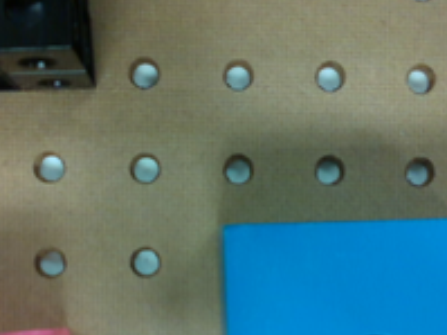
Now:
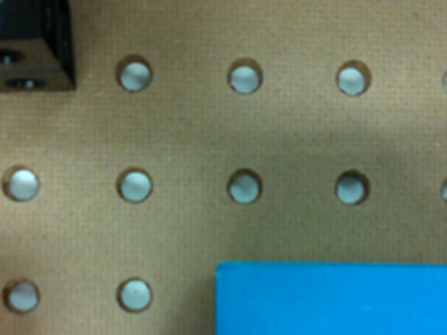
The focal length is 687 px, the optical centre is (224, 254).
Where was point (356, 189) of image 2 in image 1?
[333, 172]
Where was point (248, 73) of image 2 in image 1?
[241, 72]
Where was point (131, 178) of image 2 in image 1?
[142, 163]
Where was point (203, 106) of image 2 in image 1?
[202, 101]
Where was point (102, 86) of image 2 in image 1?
[117, 84]
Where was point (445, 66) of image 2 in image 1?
[408, 66]
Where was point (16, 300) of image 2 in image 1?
[46, 266]
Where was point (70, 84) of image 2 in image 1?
[91, 82]
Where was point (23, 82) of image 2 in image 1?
[52, 81]
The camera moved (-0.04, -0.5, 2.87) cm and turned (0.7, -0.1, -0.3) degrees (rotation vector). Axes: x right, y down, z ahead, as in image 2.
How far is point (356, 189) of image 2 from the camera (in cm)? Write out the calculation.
In image 1: (333, 172)
Lens distortion: small
With the camera's turn undone = (333, 172) rotated by (-0.7, 0.1, 0.3) degrees = (334, 181)
Parallax in x = 334 − 356 = -22 px
Pixels from centre = 334 − 224 = 110 px
Depth = (focal length × move right − pixels from centre × move ahead) ÷ parallax = (687 × (-0.04) − 110 × 2.87) ÷ (-22) = (-27.48 − 315.7) ÷ (-22) = -343.18 ÷ (-22) = 15.6 cm
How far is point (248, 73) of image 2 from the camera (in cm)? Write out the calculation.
In image 1: (241, 72)
Lens distortion: small
With the camera's turn undone = (241, 72) rotated by (-0.7, 0.1, 0.3) degrees = (243, 81)
Parallax in y = 81 − 73 = 8 px, too small to triangulate
Depth ≈ 16.1 cm
